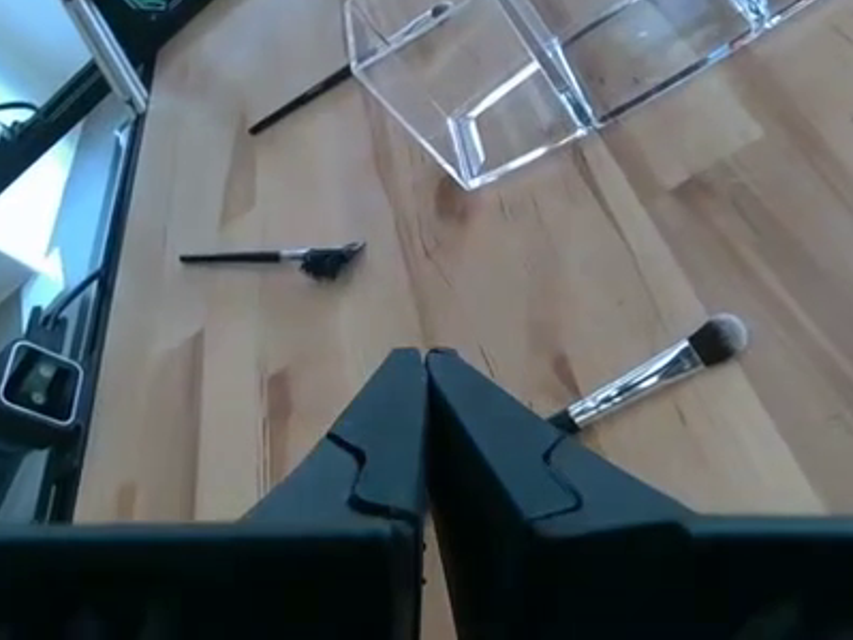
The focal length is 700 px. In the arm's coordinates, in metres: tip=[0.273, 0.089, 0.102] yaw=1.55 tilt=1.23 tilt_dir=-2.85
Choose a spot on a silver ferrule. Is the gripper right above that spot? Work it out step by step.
Silver ferrule: at (674, 362)
Spot straight below the gripper: (701, 566)
Offset right in the picture ~ 0.011 m, after correcting for the viewing angle (in raw pixels, the point is left of the landing spot)
Offset up in the picture ~ 0.053 m
Picture right, in the arm's axes = (cos(yaw), sin(yaw)) = (cos(1.55), sin(1.55)) = (0.021, 1.000)
Picture up, in the arm's axes = (-sin(yaw), cos(yaw)) = (-1.000, 0.021)
Move = offset right * picture right + offset up * picture up = 0.011 * (0.021, 1.000) + 0.053 * (-1.000, 0.021) = (-0.053, 0.012) m
Goal = tip + move = (0.273, 0.089) + (-0.053, 0.012) = (0.220, 0.101) m
Distance to move = sqrt((-0.053)**2 + 0.012**2) = 0.054 m
Lined up (within 0.02 m)? 0.054 >= 0.02, so no
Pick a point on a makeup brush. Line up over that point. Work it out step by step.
Makeup brush: at (717, 341)
Spot straight below the gripper: (701, 566)
Offset right in the picture ~ 0.024 m
Offset up in the picture ~ 0.055 m
Picture right, in the arm's axes = (cos(yaw), sin(yaw)) = (cos(1.55), sin(1.55)) = (0.021, 1.000)
Picture up, in the arm's axes = (-sin(yaw), cos(yaw)) = (-1.000, 0.021)
Move = offset right * picture right + offset up * picture up = 0.024 * (0.021, 1.000) + 0.055 * (-1.000, 0.021) = (-0.054, 0.025) m
Goal = tip + move = (0.273, 0.089) + (-0.054, 0.025) = (0.219, 0.114) m
Distance to move = sqrt((-0.054)**2 + 0.025**2) = 0.060 m
Lined up to begin with (within 0.02 m)? 0.060 >= 0.02, so no
